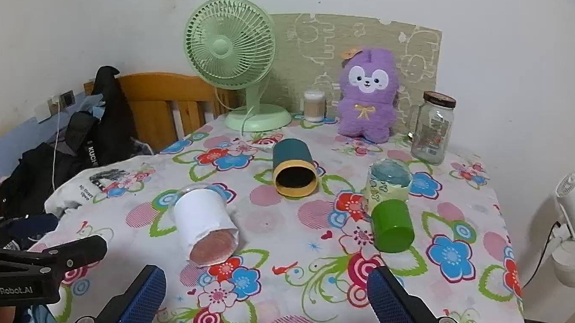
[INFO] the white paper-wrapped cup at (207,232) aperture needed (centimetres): 6.1
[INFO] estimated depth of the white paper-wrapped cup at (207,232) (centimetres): 26.4
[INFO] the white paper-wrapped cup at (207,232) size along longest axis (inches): 3.6
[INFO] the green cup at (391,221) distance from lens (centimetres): 28.0
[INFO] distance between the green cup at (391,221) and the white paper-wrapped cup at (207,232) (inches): 8.2
